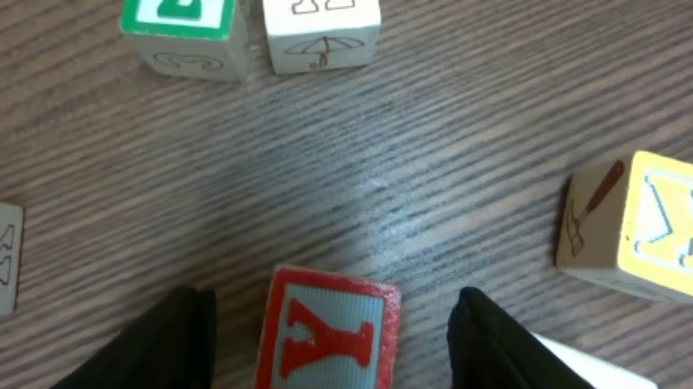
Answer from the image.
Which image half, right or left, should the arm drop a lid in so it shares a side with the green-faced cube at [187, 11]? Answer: Left
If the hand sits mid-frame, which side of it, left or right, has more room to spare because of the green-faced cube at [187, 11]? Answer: Right
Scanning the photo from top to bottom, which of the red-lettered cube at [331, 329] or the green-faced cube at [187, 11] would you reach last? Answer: The red-lettered cube
